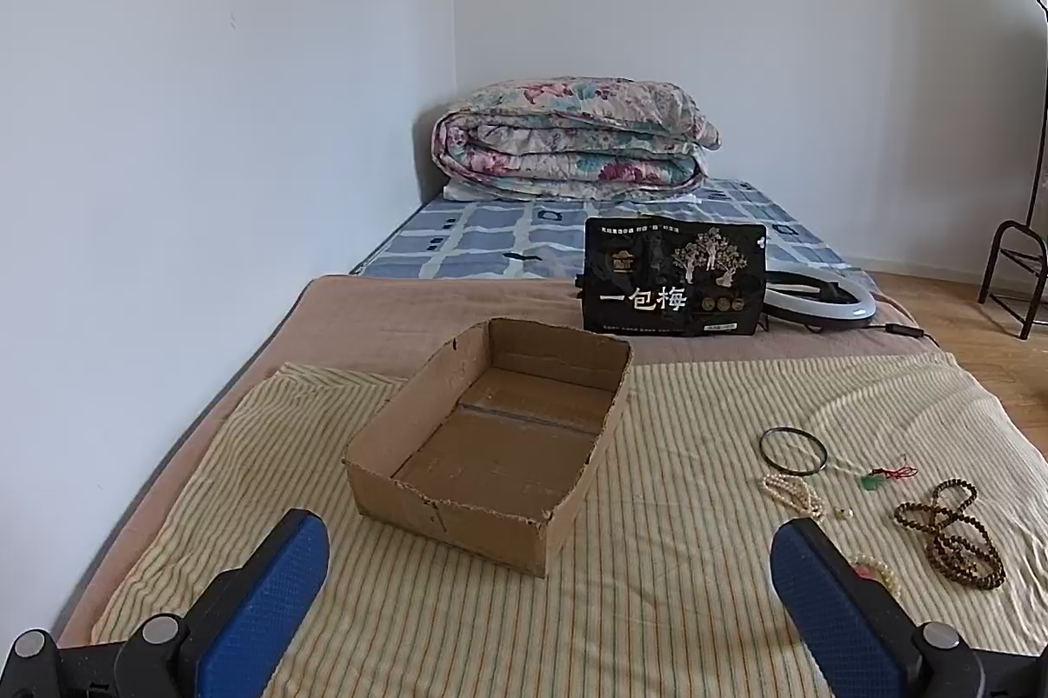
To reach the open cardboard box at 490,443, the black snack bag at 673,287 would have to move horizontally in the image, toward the left.
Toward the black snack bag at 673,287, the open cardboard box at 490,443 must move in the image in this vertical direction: up.
